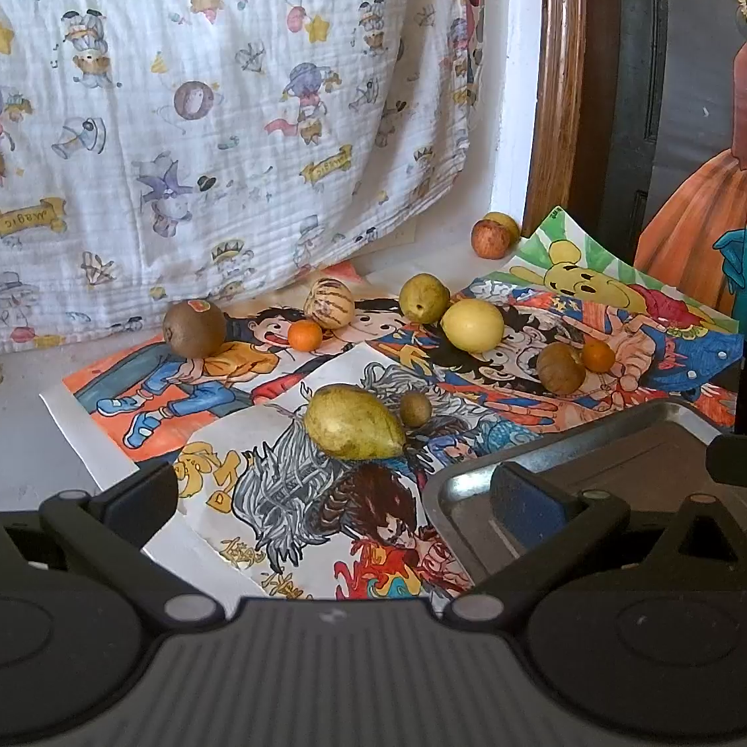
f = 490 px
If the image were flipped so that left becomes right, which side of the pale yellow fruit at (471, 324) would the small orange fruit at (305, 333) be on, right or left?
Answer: right
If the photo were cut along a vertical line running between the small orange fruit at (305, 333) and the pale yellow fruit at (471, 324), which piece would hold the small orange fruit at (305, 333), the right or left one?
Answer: left
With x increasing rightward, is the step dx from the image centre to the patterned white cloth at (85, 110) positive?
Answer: no
